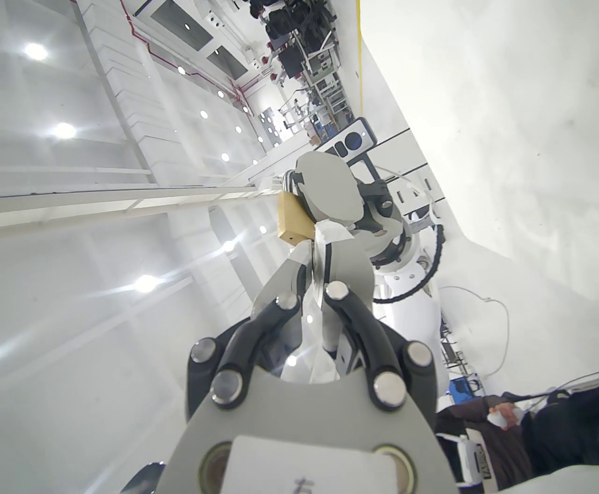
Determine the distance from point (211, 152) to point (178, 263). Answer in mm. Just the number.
2545
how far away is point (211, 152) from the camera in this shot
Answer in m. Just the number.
4.519
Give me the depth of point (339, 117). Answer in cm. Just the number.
570.8
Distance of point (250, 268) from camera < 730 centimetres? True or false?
True.
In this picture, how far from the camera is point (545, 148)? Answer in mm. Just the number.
214
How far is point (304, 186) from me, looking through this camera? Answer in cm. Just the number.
13.9
